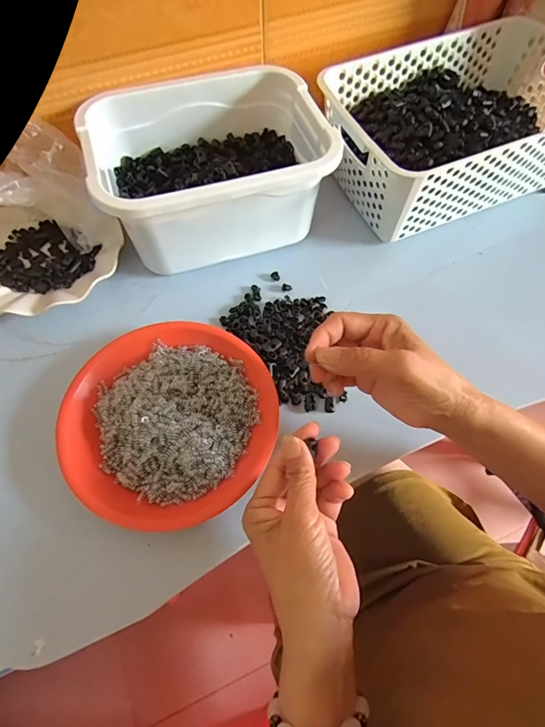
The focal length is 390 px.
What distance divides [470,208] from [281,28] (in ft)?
0.993

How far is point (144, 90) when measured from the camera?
0.417 meters

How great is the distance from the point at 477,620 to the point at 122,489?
28.6cm

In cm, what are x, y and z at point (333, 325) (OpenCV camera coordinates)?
(4.8, -3.0, 30.4)

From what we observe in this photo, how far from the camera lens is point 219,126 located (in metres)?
0.479

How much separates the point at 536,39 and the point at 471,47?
0.077 meters

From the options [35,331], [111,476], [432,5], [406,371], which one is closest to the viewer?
[406,371]

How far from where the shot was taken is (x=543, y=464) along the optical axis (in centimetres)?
28.8

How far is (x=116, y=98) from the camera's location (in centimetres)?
40.9

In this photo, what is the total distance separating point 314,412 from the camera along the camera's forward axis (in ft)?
1.268

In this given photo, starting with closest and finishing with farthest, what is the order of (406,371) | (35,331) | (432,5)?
(406,371) < (35,331) < (432,5)

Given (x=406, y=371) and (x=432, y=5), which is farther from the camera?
(x=432, y=5)

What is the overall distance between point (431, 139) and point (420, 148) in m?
0.016

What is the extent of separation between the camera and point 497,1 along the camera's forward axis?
18.05 inches

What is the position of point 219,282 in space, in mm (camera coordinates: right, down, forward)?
(-63, -96, 459)

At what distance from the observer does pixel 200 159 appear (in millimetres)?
462

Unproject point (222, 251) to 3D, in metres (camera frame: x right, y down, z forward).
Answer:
(-0.059, -0.131, 0.455)

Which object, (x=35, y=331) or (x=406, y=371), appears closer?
(x=406, y=371)

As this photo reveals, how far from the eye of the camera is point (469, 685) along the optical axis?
212mm

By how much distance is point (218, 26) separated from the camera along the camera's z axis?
1.358 ft

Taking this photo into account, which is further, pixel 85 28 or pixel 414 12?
pixel 414 12

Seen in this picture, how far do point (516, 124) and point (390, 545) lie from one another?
529 mm

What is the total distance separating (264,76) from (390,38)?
0.197 m
